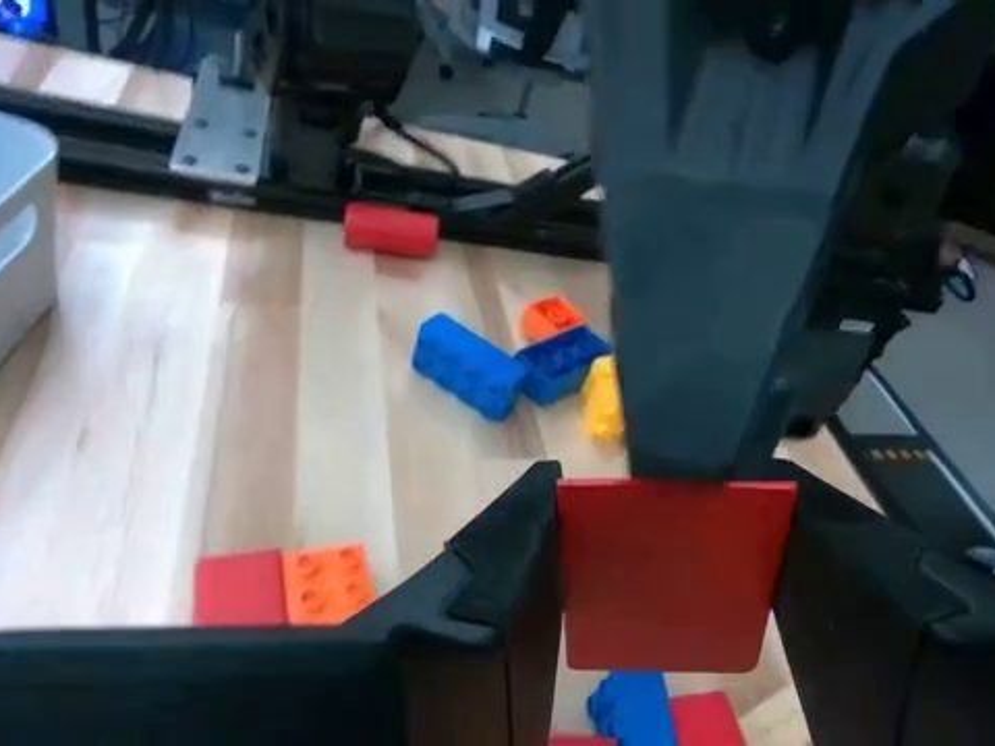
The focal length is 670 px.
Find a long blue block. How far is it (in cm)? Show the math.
Pixel: (459, 361)
Edge pixels: (419, 334), (515, 398)
Size in the image = sqrt((515 - 419)**2 + (398 - 334)**2) = 115 px
Physical size ~ 6.8 cm
Depth = focal length * physical size / size in the image = 670 * 6.8 / 115 = 39.6 cm
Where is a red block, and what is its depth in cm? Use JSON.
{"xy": [670, 541], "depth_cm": 9.1}
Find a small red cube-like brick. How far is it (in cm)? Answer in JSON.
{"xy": [703, 711], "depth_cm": 26.8}
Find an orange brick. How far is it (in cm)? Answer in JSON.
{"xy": [326, 572], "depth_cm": 26.5}
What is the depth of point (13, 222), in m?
0.287
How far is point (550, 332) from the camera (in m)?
0.437
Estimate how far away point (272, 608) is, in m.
0.247
